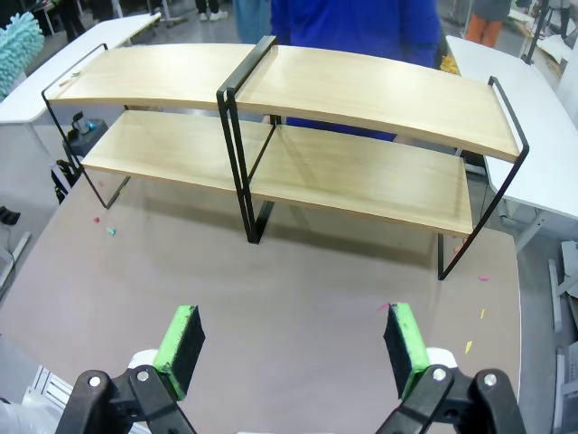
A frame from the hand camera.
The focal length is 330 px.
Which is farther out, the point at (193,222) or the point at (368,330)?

the point at (193,222)

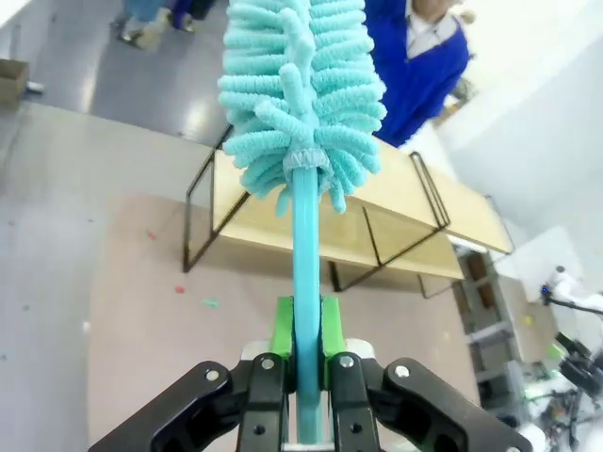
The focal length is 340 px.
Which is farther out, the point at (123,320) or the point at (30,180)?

the point at (30,180)

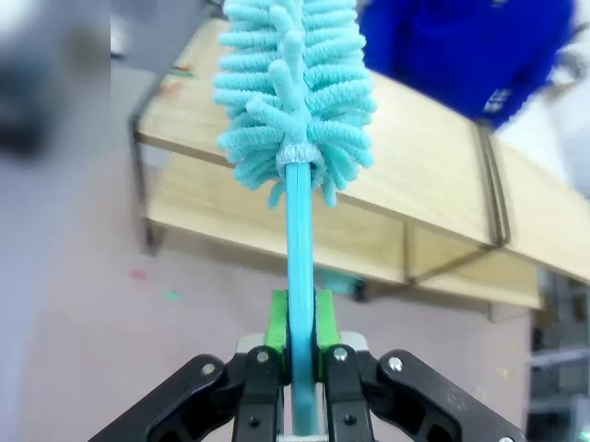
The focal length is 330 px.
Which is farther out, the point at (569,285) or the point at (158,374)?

the point at (569,285)

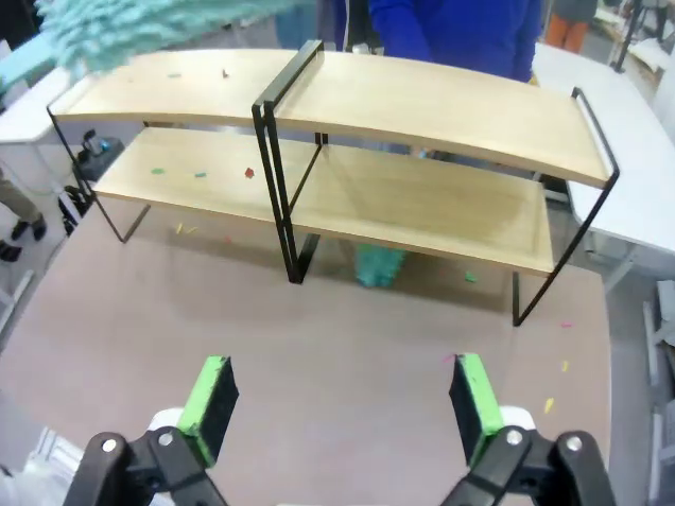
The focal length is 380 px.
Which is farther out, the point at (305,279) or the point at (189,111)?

the point at (305,279)

